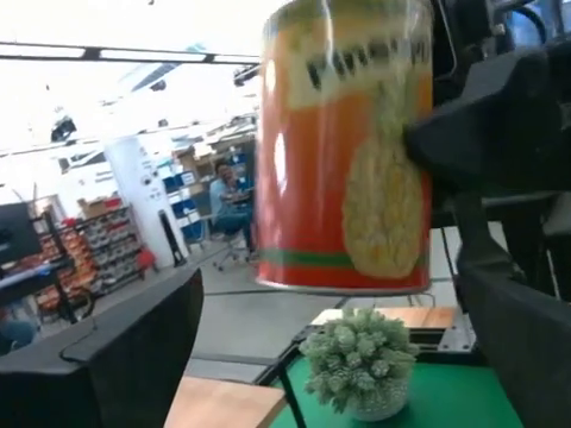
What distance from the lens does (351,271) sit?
0.119 meters

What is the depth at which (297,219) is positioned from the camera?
122mm

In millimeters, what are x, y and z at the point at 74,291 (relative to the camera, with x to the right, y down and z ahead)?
(-1854, 686, 3433)

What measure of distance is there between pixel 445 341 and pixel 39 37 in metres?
2.994

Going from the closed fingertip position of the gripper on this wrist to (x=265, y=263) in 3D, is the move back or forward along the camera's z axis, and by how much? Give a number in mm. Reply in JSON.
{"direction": "forward", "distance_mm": 24}

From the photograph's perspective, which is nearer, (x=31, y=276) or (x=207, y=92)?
(x=31, y=276)

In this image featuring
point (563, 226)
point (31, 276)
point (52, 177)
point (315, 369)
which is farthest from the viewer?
point (52, 177)

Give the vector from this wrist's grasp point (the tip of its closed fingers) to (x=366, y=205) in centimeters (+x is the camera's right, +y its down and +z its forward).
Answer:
(1.1, -2.3, 1.0)

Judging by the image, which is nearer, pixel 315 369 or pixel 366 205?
pixel 366 205

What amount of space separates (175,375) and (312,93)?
86mm

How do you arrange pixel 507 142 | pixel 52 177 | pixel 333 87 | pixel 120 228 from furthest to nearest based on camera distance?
pixel 120 228 → pixel 52 177 → pixel 507 142 → pixel 333 87

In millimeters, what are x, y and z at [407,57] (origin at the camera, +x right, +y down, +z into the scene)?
(38, -49, 118)

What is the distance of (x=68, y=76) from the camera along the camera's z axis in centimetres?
460.4

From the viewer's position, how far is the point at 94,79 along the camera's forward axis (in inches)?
189.12

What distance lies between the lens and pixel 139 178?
5.495 meters

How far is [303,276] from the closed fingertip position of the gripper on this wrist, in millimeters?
16

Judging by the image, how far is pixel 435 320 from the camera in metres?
0.669

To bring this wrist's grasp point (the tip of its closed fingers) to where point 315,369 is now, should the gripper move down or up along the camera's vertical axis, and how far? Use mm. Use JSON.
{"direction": "down", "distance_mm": 179}

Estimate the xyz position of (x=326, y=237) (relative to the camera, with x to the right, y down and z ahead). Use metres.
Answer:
(0.013, 0.007, 0.120)

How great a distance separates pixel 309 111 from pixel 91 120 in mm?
5810

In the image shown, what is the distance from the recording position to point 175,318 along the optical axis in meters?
0.088

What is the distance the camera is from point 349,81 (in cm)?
11.6

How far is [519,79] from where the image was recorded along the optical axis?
0.147m

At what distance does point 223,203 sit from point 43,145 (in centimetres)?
227.2

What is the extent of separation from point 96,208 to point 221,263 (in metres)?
1.854

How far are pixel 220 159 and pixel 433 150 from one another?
5652mm

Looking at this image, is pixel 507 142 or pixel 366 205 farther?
pixel 507 142
